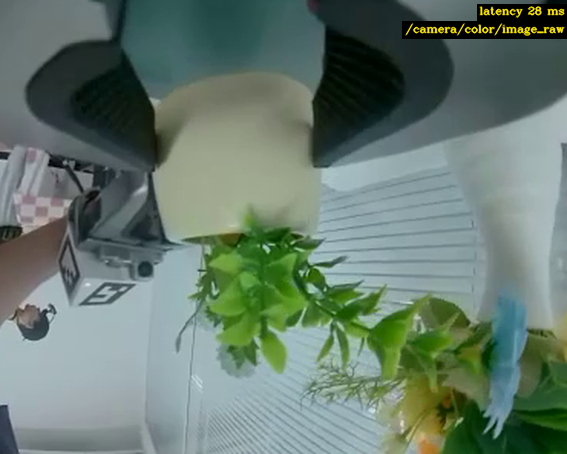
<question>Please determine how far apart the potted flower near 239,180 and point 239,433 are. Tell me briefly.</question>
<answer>roughly 759 mm</answer>
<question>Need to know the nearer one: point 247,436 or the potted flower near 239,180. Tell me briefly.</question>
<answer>The nearer one is the potted flower near 239,180.</answer>
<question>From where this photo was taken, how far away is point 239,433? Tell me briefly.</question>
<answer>Roughly 504 mm.</answer>
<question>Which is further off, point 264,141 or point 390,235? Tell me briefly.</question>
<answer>Looks like point 390,235.</answer>
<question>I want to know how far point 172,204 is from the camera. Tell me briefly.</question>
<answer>Looks like 80 mm.</answer>
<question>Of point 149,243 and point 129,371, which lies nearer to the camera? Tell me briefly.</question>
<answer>Point 149,243, I think.</answer>
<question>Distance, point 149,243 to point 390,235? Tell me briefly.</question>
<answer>~360 mm</answer>
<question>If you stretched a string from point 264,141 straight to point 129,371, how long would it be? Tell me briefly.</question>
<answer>Just about 2342 mm.</answer>
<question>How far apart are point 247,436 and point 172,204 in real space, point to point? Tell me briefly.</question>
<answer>They're about 715 mm apart.</answer>
